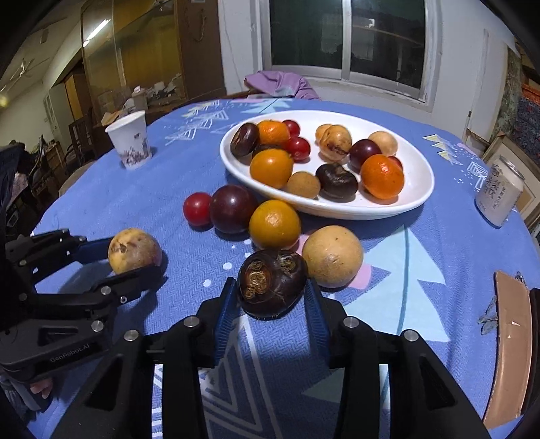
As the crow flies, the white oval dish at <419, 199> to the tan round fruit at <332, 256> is ten centimetres.
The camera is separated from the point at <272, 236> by fourteen centimetres.
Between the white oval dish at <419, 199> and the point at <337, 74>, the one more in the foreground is the white oval dish at <419, 199>.
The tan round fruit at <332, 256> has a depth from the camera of twelve centimetres.
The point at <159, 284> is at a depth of fourteen centimetres.
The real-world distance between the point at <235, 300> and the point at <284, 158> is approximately twelve centimetres.
